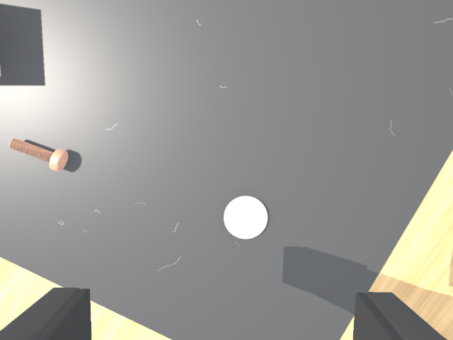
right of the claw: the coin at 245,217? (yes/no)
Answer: yes
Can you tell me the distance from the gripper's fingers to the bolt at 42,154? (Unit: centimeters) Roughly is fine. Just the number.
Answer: 14
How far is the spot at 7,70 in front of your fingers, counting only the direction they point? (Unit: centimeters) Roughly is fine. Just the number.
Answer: 10
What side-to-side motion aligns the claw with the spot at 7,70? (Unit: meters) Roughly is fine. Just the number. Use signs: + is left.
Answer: 0.11
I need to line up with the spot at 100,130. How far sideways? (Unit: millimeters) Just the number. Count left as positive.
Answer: 66
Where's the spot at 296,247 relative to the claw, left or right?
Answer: right
